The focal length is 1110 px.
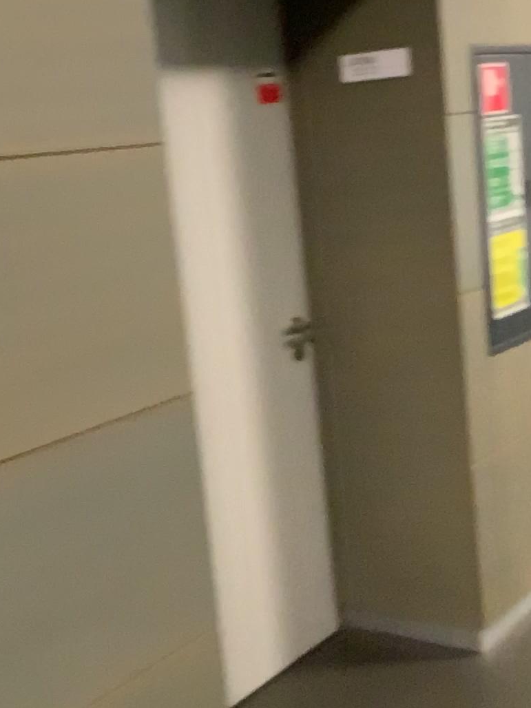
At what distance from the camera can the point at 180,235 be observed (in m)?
2.86

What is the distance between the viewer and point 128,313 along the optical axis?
6.91 feet

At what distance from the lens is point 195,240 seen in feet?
9.53

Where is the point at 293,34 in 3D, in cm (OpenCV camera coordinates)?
(8, -93, 318)

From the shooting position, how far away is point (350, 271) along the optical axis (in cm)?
332

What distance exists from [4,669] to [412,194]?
69.6 inches

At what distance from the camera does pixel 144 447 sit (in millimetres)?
2162

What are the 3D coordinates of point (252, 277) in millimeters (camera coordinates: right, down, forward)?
(-37, -219, 3146)

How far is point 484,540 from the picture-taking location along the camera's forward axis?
3.26m

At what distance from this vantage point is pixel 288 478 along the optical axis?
10.9 feet

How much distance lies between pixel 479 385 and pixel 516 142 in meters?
0.74

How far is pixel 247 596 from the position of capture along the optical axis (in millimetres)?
3180

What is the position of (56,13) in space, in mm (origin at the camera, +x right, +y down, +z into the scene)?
(-363, -591, 1930)

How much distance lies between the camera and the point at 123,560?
2.14 m
